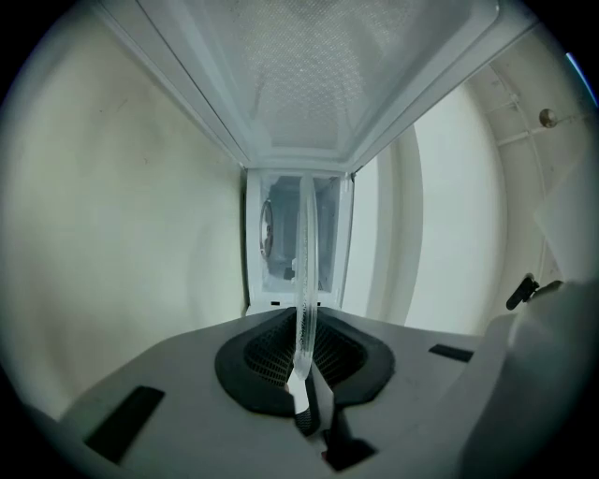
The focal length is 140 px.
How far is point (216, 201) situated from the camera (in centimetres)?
21.1

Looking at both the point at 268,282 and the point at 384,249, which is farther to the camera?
the point at 384,249

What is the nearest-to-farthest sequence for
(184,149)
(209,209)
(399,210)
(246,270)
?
(184,149) < (209,209) < (246,270) < (399,210)

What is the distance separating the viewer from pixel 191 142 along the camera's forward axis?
128mm

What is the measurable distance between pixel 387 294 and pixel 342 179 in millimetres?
725

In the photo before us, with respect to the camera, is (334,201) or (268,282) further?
(268,282)

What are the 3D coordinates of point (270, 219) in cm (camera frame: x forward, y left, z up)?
(47.1, 10.3, 6.7)

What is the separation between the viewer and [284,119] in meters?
0.142

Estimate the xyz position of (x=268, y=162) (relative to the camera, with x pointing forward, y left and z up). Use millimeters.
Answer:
(254, 64, 152)

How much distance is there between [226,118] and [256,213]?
0.205 m

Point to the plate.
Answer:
(304, 270)

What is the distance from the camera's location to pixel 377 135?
0.145 meters

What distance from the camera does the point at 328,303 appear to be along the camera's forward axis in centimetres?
33.6

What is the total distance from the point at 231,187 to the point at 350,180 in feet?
0.835

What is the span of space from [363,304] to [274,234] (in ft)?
1.971

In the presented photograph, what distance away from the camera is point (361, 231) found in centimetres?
66.9

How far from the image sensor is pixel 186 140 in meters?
0.119

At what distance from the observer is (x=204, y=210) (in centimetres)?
18.1
